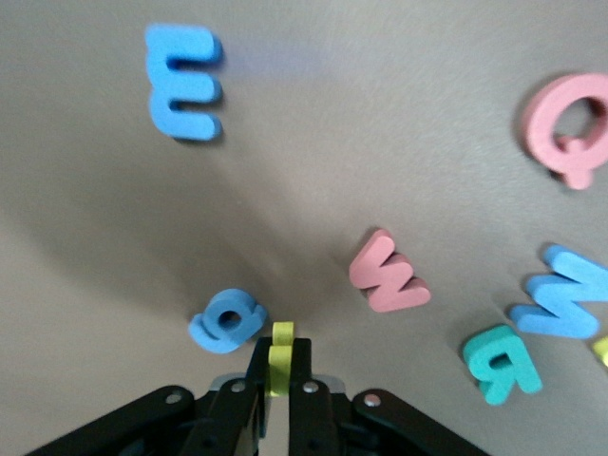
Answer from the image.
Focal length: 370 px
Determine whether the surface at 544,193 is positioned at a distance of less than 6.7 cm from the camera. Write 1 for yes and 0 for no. 0
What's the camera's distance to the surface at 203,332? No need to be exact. About 17 cm
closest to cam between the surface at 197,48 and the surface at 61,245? The surface at 197,48
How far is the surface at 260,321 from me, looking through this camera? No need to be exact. About 16 cm
